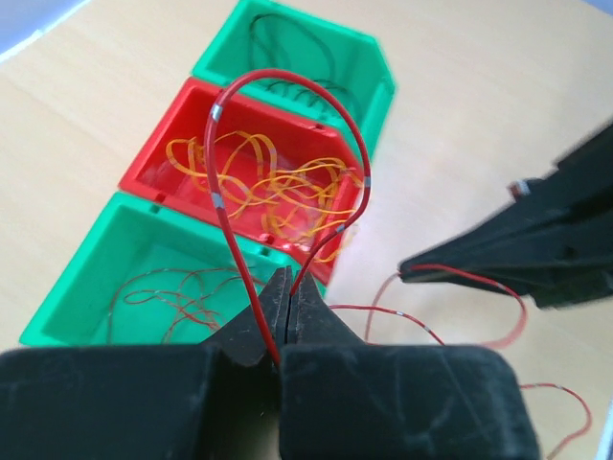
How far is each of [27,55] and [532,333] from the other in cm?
60.2

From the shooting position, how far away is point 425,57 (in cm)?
47.3

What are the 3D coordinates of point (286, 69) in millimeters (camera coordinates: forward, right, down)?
(422, -25, -187)

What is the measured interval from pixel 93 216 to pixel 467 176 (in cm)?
38.8

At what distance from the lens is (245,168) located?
380 mm

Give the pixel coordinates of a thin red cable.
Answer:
[216,113]

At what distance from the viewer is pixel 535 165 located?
0.43m

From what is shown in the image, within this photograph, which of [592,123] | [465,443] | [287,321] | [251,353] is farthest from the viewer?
[592,123]

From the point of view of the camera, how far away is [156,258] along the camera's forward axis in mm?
339

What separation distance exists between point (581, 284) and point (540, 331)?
20.7cm

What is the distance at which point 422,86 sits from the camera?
454 mm

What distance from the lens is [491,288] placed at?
217mm

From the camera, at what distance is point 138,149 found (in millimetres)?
381

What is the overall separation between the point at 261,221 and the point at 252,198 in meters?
0.03

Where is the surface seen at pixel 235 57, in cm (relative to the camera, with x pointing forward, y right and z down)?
(37.7, -7.5, -18.0)

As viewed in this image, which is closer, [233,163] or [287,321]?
[287,321]

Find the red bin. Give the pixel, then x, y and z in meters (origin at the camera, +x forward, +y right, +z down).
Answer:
(153, 158), at (0.297, -0.124, -0.061)

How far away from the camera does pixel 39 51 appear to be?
410 millimetres

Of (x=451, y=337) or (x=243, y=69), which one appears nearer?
(x=451, y=337)
